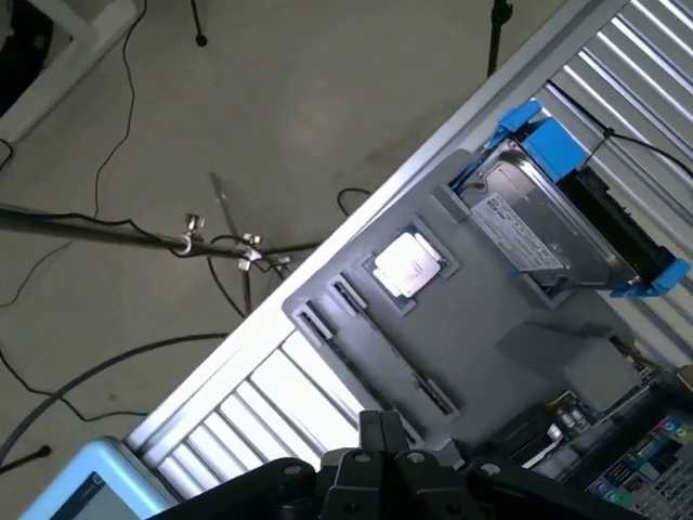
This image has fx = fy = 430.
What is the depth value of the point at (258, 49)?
~126.9 cm

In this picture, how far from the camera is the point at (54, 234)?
~33.1 cm

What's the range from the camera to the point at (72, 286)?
~127.2 cm

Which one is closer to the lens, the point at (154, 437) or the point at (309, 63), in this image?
The point at (154, 437)

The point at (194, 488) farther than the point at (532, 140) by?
~16.4 cm

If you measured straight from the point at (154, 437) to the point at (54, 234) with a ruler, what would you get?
~19.1 cm

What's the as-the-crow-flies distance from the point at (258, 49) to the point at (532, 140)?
~126.4 cm

